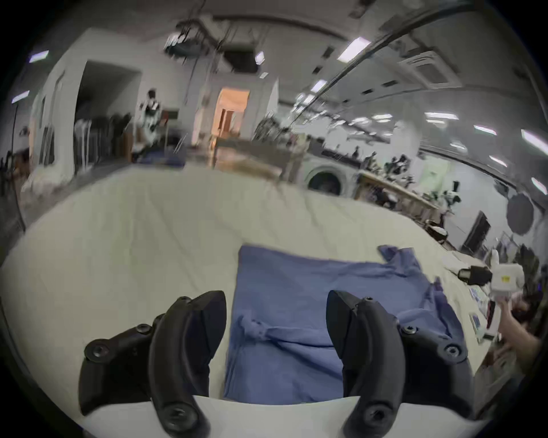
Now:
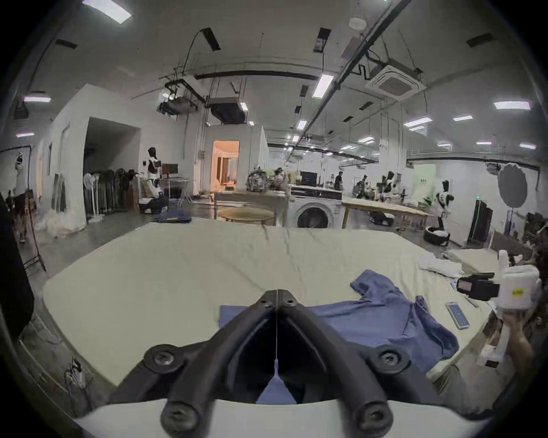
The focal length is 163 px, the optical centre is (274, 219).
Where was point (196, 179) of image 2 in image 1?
[196, 128]
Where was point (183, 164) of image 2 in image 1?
[184, 111]
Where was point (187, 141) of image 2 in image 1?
[192, 87]
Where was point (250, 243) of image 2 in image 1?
[262, 201]
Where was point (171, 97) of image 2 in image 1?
[181, 39]
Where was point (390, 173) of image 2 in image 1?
[403, 156]
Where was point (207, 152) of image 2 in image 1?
[212, 101]
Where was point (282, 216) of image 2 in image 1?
[290, 175]
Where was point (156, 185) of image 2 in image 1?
[152, 130]
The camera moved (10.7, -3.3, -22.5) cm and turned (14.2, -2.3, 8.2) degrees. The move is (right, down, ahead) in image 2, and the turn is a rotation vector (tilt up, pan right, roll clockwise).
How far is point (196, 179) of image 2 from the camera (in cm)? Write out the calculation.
Match in image 1: (196, 128)
Lens distortion: too large to triangulate
Depth by eye ≈ 576.7 cm
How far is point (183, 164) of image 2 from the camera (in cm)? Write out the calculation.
Match in image 1: (184, 111)
Lens distortion: too large to triangulate
Depth by eye ≈ 541.8 cm
